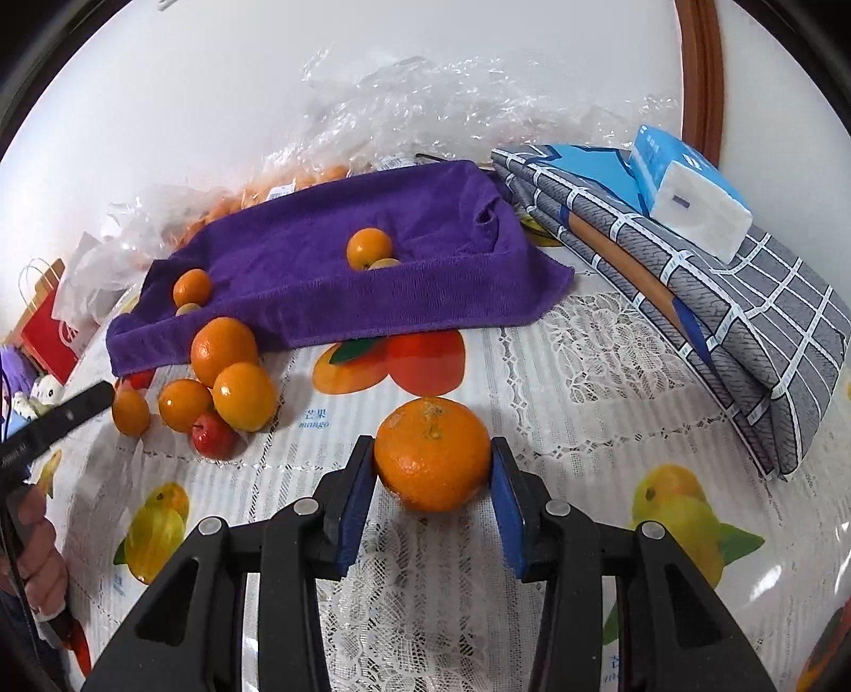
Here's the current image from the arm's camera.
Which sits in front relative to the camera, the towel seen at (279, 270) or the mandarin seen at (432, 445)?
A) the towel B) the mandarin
B

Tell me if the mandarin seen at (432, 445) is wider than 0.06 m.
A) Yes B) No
B

